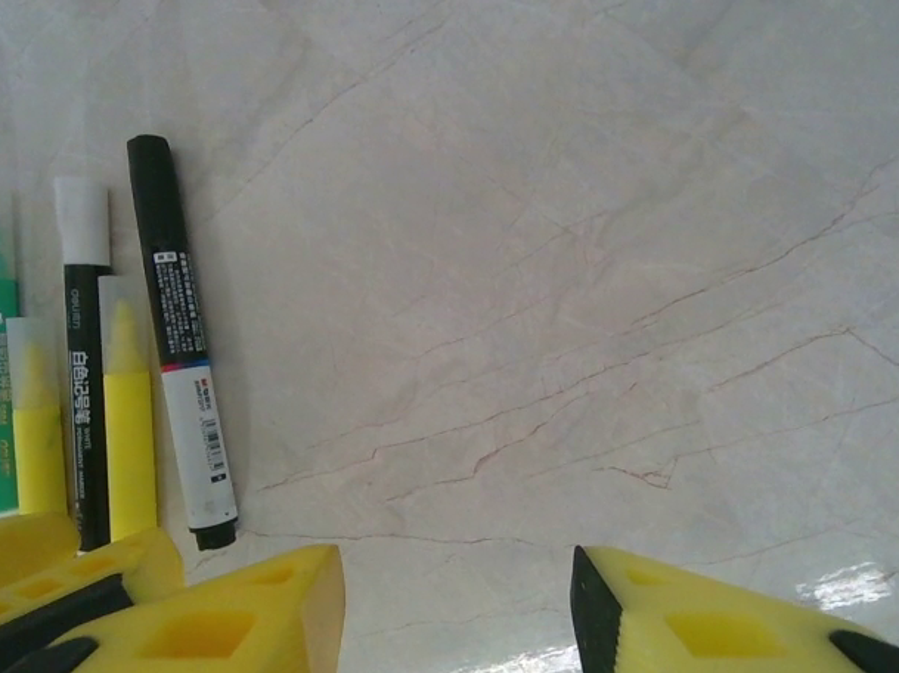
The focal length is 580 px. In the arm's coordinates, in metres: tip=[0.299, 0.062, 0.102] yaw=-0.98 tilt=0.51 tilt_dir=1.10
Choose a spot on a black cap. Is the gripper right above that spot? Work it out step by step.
Black cap: at (214, 537)
Where the gripper would land: (534, 464)
Error right in the picture ≈ -0.108 m
Error up in the picture ≈ -0.028 m
Picture right, in the arm's axes = (cos(yaw), sin(yaw)) = (cos(-0.98), sin(-0.98)) = (0.557, -0.830)
Picture up, in the arm's axes = (-sin(yaw), cos(yaw)) = (0.830, 0.557)
Move = error right × picture right + error up × picture up = -0.108 × (0.557, -0.830) + (-0.028) × (0.830, 0.557) = (-0.083, 0.074) m
Goal = tip + move = (0.299, 0.062) + (-0.083, 0.074) = (0.216, 0.136) m
Length of the move = √((-0.083)² + 0.074²) = 0.111 m
Lined up (within 0.02 m)? 0.111 ≥ 0.02, so no
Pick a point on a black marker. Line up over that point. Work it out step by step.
Black marker: at (185, 377)
Where the gripper would land: (534, 464)
Error right in the picture ≈ -0.116 m
Error up in the picture ≈ 0.028 m
Picture right, in the arm's axes = (cos(yaw), sin(yaw)) = (cos(-0.98), sin(-0.98)) = (0.557, -0.830)
Picture up, in the arm's axes = (-sin(yaw), cos(yaw)) = (0.830, 0.557)
Move = error right × picture right + error up × picture up = -0.116 × (0.557, -0.830) + 0.028 × (0.830, 0.557) = (-0.041, 0.112) m
Goal = tip + move = (0.299, 0.062) + (-0.041, 0.112) = (0.258, 0.174) m
Length of the move = √((-0.041)² + 0.112²) = 0.119 m
Lined up to begin with (within 0.02 m)? 0.119 ≥ 0.02, so no
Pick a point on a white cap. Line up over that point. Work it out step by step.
White cap: at (80, 198)
Where the gripper would land: (534, 464)
Error right in the picture ≈ -0.162 m
Error up in the picture ≈ 0.093 m
Picture right, in the arm's axes = (cos(yaw), sin(yaw)) = (cos(-0.98), sin(-0.98)) = (0.557, -0.830)
Picture up, in the arm's axes = (-sin(yaw), cos(yaw)) = (0.830, 0.557)
Move = error right × picture right + error up × picture up = -0.162 × (0.557, -0.830) + 0.093 × (0.830, 0.557) = (-0.013, 0.186) m
Goal = tip + move = (0.299, 0.062) + (-0.013, 0.186) = (0.286, 0.248) m
Length of the move = √((-0.013)² + 0.186²) = 0.186 m
Lined up to begin with (within 0.02 m)? 0.186 ≥ 0.02, so no
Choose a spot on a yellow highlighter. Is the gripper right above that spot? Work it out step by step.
Yellow highlighter: at (129, 424)
Where the gripper would land: (534, 464)
Error right in the picture ≈ -0.145 m
Error up in the picture ≈ 0.010 m
Picture right, in the arm's axes = (cos(yaw), sin(yaw)) = (cos(-0.98), sin(-0.98)) = (0.557, -0.830)
Picture up, in the arm's axes = (-sin(yaw), cos(yaw)) = (0.830, 0.557)
Move = error right × picture right + error up × picture up = -0.145 × (0.557, -0.830) + 0.010 × (0.830, 0.557) = (-0.072, 0.126) m
Goal = tip + move = (0.299, 0.062) + (-0.072, 0.126) = (0.227, 0.188) m
Length of the move = √((-0.072)² + 0.126²) = 0.145 m
Lined up (within 0.02 m)? 0.145 ≥ 0.02, so no
